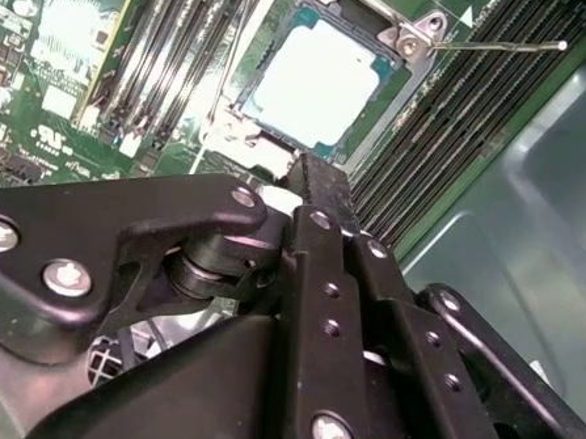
The scene depth at the cpu near <316, 84> is 219 mm.
The 3D distance between point <386, 240> and the cpu near <316, 84> comes to 91 mm.
Along the camera's viewing axis, point <536, 330> is 181 mm out.
Comparing point <382, 0> with point <400, 161>, the object at greater depth is point <400, 161>.
Of point <169, 96> and point <79, 323>, the more remote from the camera is point <169, 96>.
